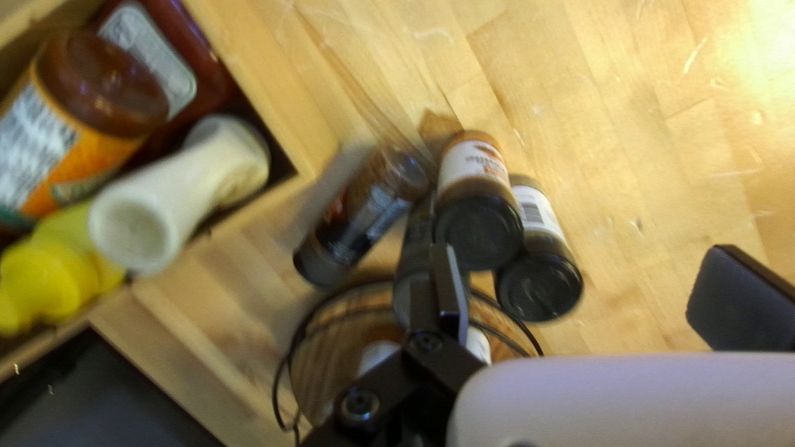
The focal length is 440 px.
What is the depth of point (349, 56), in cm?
28.4
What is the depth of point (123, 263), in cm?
19.6
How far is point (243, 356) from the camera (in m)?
0.428
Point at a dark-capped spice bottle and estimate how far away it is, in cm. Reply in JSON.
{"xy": [390, 183], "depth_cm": 27.7}
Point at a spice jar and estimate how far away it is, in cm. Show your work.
Position in the image: (478, 224)
Edge pixels: (437, 200), (514, 200)
Apparent span = 514 - 437 = 77 px
Physical span ≈ 3.7 cm
Distance = focal length · physical span / apparent span = 440 · 3.7 / 77 = 21.1 cm
